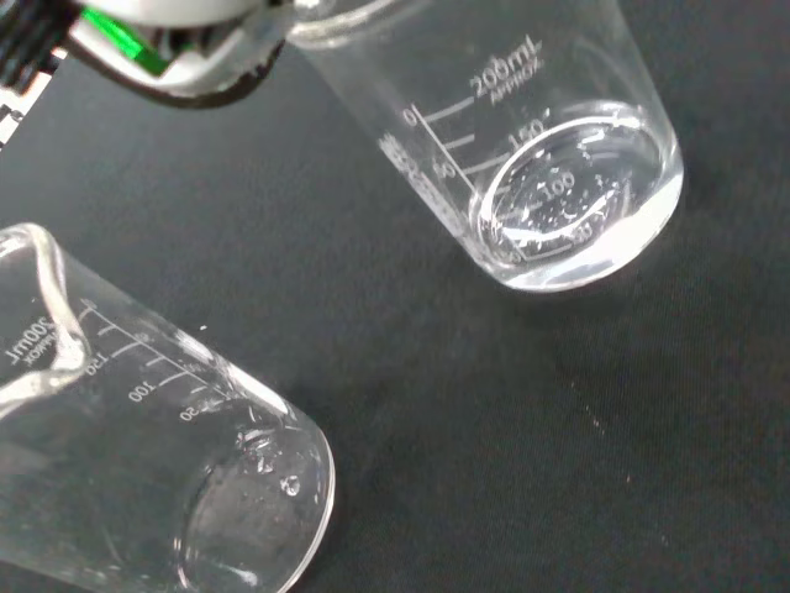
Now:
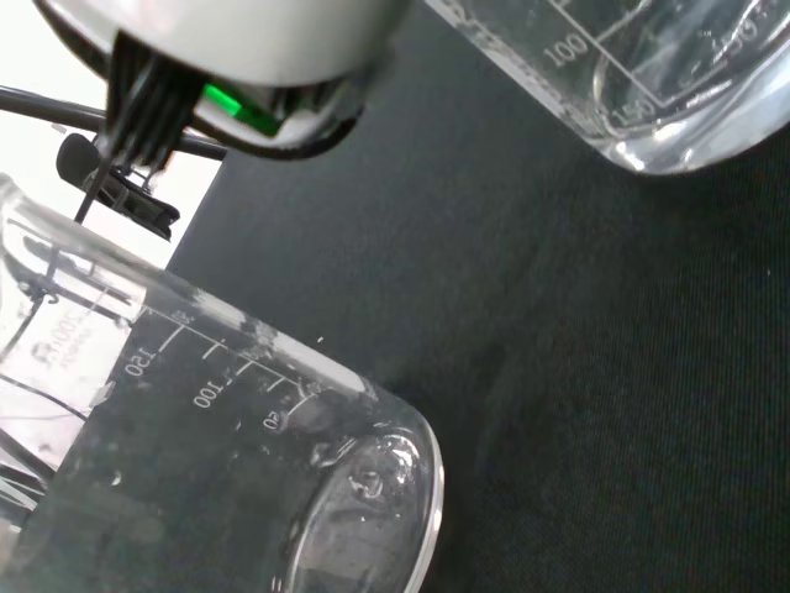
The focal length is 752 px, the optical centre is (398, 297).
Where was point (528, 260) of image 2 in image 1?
[408, 317]
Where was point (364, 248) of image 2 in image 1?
[249, 251]
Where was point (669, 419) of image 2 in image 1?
[503, 466]
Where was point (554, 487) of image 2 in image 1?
[421, 498]
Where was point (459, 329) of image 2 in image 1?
[347, 358]
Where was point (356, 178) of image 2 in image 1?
[235, 172]
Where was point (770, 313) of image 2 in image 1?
[571, 411]
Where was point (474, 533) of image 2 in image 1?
[358, 521]
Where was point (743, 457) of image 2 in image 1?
[545, 500]
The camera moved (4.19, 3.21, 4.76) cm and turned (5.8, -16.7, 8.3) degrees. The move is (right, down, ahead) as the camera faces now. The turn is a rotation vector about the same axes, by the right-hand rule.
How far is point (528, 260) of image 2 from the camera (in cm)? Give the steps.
In image 1: (408, 317)
Lens distortion: small
With the camera's turn undone = (408, 317) rotated by (-5.8, 16.7, -8.3) degrees = (644, 378)
Disparity in y = 378 − 260 = 118 px
Pixels from centre = 378 − 297 = 81 px
Depth = (focal length × move down − pixels from centre × move ahead) ÷ disparity = (752 × 3.21 − 81 × 4.76) ÷ 118 = (2413.92 − 385.56) ÷ 118 = 2028.36 ÷ 118 = 17.2 cm
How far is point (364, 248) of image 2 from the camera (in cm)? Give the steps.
In image 1: (249, 251)
Lens distortion: small
With the camera's turn undone = (249, 251) rotated by (-5.8, 16.7, -8.3) degrees = (470, 333)
Disparity in x = 470 − 364 = 106 px
Pixels from centre = 470 − 398 = 72 px
Depth = (focal length × move right − pixels from centre × move ahead) ÷ disparity = (752 × 4.19 − 72 × 4.76) ÷ 106 = (3150.88 − 342.72) ÷ 106 = 2808.16 ÷ 106 = 26.5 cm
